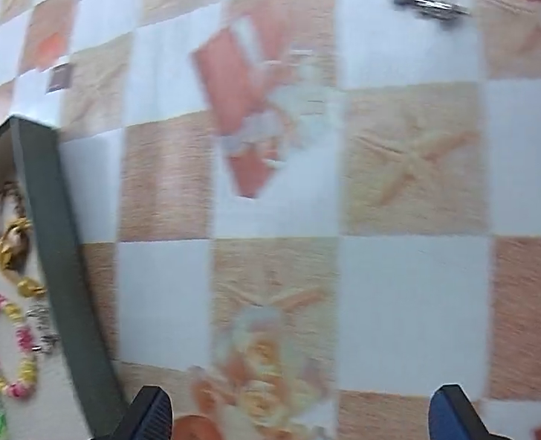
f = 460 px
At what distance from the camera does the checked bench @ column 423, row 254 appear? The depth is 17.8 centimeters.
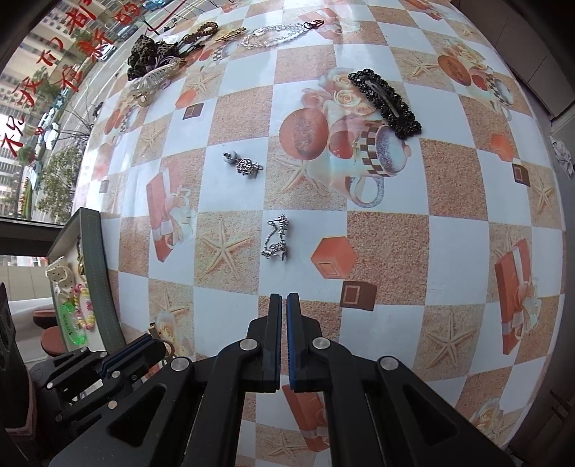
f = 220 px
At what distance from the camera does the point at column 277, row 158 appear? The depth is 17.1 centimeters.
